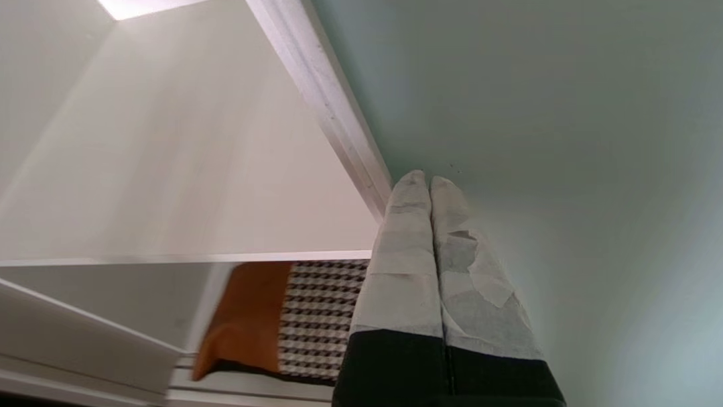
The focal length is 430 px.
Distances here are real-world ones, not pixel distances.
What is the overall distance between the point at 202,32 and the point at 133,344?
1.900 ft

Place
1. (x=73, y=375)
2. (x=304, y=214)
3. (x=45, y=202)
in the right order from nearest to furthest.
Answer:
(x=304, y=214)
(x=45, y=202)
(x=73, y=375)

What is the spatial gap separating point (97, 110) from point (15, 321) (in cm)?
32.7

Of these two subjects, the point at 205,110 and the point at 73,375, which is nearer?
the point at 205,110

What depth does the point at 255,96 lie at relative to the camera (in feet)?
1.791

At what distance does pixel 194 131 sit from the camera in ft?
1.800

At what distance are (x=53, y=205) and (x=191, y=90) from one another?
22.1 cm

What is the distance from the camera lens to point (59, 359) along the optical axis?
699 millimetres

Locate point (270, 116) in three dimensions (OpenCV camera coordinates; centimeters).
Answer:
(-10.6, -10.2, 51.8)

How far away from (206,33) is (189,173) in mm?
277

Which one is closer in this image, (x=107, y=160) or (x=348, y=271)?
(x=107, y=160)

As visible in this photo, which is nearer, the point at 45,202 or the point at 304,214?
the point at 304,214

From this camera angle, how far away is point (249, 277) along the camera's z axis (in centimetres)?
81.2

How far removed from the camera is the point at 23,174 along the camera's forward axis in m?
0.615

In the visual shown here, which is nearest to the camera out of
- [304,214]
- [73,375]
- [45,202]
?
[304,214]

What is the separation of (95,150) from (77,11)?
0.290 m

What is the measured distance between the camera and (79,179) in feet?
1.869

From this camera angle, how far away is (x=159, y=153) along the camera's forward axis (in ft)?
1.792

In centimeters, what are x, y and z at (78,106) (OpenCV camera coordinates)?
(-42.4, -14.4, 67.0)

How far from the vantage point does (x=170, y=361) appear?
0.904 metres

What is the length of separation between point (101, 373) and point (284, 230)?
0.576 m

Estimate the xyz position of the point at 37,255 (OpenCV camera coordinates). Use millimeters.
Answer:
(-369, 60, 510)

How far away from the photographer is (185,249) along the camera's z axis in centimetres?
44.8
